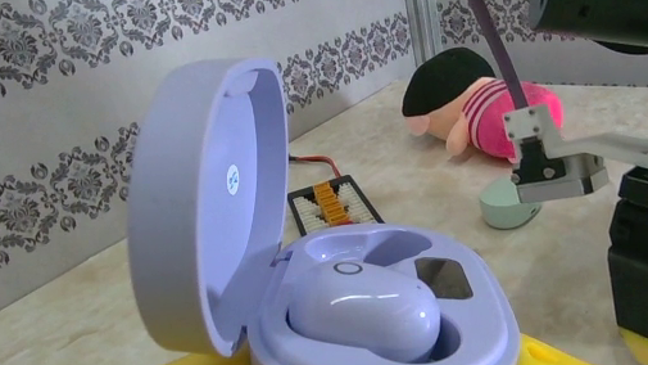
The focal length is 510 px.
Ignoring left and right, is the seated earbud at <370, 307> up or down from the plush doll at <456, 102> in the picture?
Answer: Down.
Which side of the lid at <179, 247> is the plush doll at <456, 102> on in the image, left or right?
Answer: Right.
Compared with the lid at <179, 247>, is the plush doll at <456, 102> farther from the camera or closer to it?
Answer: Farther.
